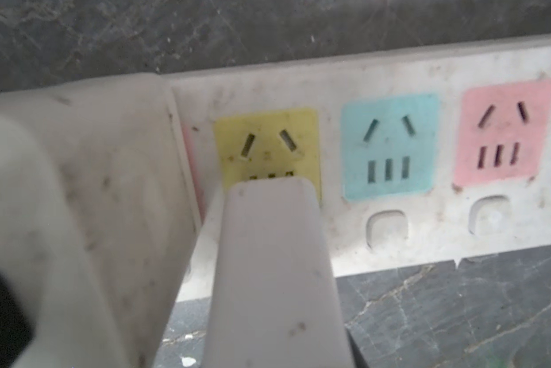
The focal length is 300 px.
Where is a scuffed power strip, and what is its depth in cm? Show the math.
Location: (454, 236)
Edge pixels: (434, 48), (456, 261)
Size in the image = √((456 − 434)² + (261 − 48)²) = 214 px
True size ≈ 8.2 cm
Distance from the camera = focal length × true size / size in the image = 300 × 8.2 / 214 = 11.5 cm
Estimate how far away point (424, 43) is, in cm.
12.4
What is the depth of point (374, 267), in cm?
12.6
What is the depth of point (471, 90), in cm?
10.3
